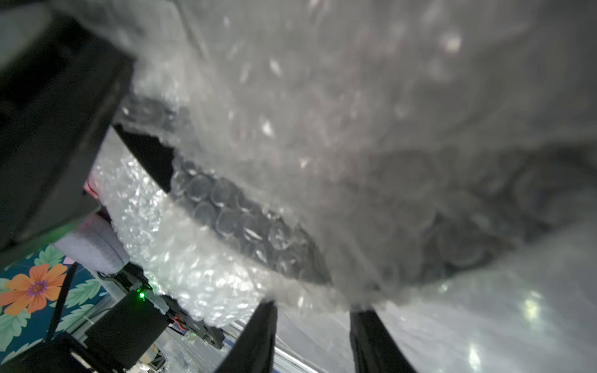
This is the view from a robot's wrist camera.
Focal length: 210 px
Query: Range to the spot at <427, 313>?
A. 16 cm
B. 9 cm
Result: B.
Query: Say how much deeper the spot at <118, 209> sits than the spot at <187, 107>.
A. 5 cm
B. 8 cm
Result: A.
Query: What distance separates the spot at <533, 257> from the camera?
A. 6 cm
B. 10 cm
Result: A.
